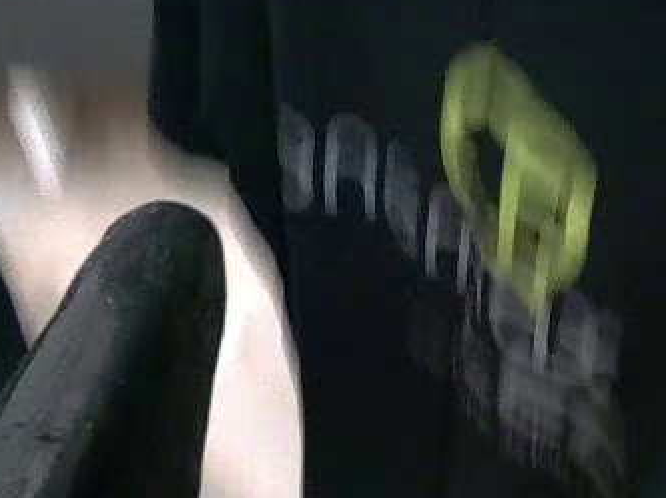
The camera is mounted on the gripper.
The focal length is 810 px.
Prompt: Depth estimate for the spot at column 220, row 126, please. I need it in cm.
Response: 42.1cm

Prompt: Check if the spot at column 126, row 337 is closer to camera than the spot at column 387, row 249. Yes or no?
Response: yes

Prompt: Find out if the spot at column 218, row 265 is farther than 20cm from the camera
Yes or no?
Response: no

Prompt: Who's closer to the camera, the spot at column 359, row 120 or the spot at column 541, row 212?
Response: the spot at column 541, row 212

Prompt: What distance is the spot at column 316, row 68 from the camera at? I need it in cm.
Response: 31.6cm

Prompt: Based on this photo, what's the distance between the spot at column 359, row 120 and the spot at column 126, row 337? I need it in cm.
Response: 25.9cm

